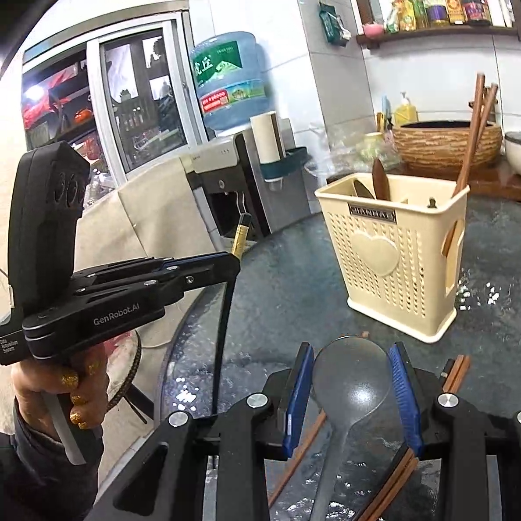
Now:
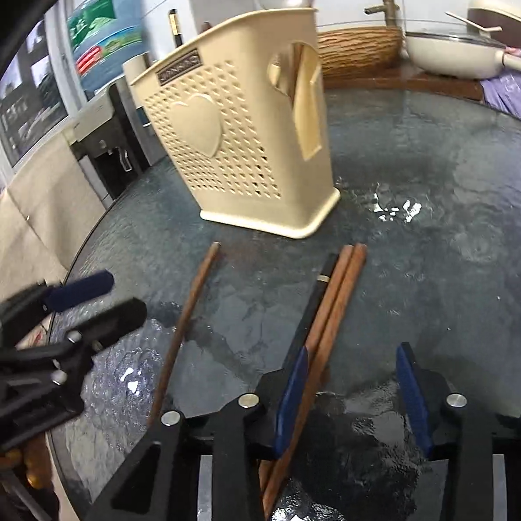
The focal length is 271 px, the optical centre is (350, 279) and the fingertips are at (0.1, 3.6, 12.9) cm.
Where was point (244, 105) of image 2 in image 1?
[420, 261]
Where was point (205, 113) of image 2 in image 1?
[387, 251]
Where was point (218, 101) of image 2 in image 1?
[401, 250]
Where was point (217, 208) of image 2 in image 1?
[365, 304]
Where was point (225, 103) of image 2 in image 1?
[406, 253]
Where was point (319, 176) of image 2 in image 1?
[449, 302]
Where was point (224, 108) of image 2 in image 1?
[404, 255]
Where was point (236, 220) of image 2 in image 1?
[380, 317]
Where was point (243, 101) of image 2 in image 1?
[420, 258]
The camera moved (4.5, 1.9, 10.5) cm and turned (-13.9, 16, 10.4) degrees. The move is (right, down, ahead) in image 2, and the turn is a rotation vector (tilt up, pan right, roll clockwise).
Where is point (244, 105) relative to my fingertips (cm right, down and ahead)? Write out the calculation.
Same point in image 1: (420, 261)
Lens distortion: too large to triangulate
Depth ≈ 11.4 cm
Right of the camera ≈ -5.7 cm
Down from the camera ≈ -9.2 cm
From the fingertips = (right, down, depth) - fingertips = (-5.7, -9.2, 11.4) - (0.1, 3.6, 12.9) = (-5.8, -12.8, -1.5) cm
If I closed now, would that point be between the fingertips? no
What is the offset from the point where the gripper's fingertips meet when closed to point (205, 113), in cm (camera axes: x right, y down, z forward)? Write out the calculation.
Same point in image 1: (387, 251)
Lens distortion: too large to triangulate
Depth ≈ 12.5 cm
Right of the camera ≈ -8.9 cm
Down from the camera ≈ -10.2 cm
From the fingertips = (right, down, depth) - fingertips = (-8.9, -10.2, 12.5) - (0.1, 3.6, 12.9) = (-9.0, -13.8, -0.4) cm
If I closed now, would that point be between the fingertips? no
